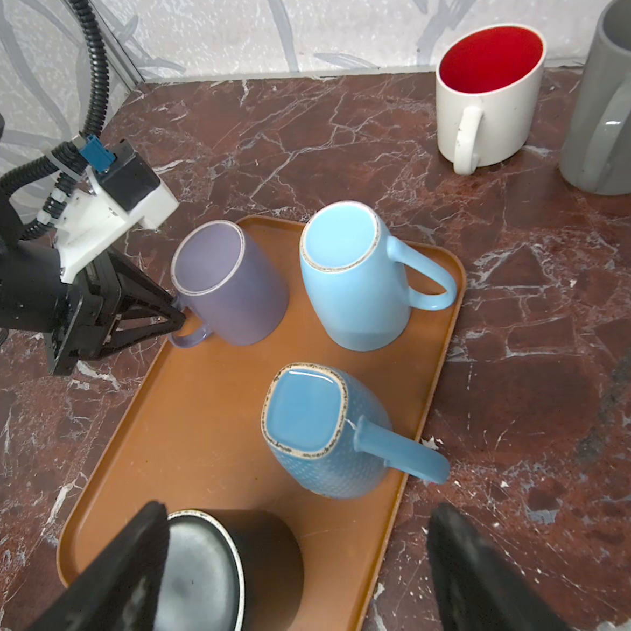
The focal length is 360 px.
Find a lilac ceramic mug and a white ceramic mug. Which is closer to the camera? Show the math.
Lilac ceramic mug: at (228, 282), depth ≈ 30.2 cm
White ceramic mug: at (490, 67), depth ≈ 34.5 cm
Comparison: 30.2 < 34.5
Answer: lilac ceramic mug
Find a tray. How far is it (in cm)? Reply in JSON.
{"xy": [189, 454], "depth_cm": 33.8}
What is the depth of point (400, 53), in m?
0.486
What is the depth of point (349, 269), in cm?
24.0
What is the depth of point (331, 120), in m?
0.473
